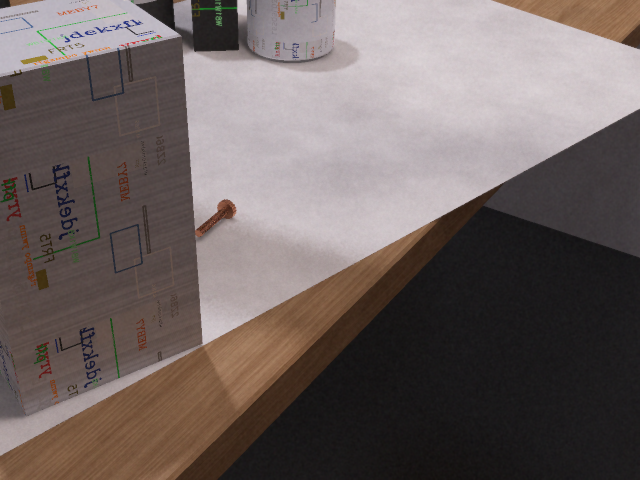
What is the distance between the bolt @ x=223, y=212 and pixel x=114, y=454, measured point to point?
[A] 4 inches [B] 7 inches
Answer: B
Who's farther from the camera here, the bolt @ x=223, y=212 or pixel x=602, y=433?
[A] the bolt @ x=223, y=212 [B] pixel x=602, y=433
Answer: B
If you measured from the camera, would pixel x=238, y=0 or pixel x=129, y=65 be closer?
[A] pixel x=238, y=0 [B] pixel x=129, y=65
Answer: B
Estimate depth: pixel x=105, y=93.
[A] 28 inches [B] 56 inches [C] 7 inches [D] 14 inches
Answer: D
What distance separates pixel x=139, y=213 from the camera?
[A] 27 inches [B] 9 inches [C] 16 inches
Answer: C
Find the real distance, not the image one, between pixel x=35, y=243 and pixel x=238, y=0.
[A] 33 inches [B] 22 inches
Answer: B
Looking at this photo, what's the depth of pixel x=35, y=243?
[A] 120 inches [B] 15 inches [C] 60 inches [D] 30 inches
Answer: B
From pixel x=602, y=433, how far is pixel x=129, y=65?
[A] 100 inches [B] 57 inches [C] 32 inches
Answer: B
